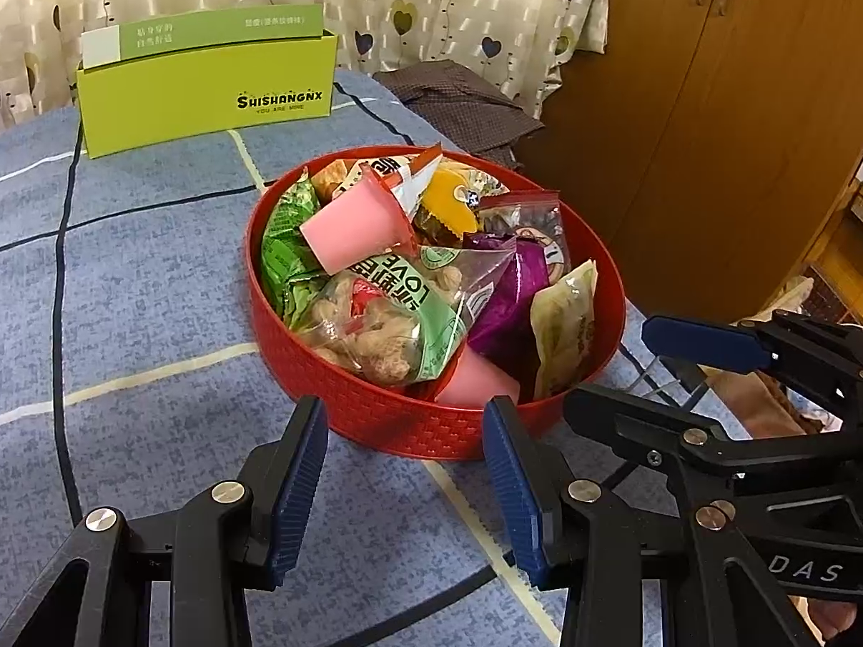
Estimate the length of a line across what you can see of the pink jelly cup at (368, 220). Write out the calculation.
Actual size ≈ 4.2 cm
Edge pixels: (316, 255), (398, 202)
Size in the image = √((398 − 316)² + (255 − 202)²) = 98 px
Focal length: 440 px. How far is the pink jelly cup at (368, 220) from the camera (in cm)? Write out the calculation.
Depth = focal length × actual size / size in the image = 440 × 4.2 / 98 = 18.9 cm
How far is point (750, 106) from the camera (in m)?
0.59
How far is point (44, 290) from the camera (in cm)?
22.5
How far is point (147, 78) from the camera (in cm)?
32.5
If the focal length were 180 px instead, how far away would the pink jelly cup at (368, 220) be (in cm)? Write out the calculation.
Depth = focal length × actual size / size in the image = 180 × 4.2 / 98 = 7.7 cm
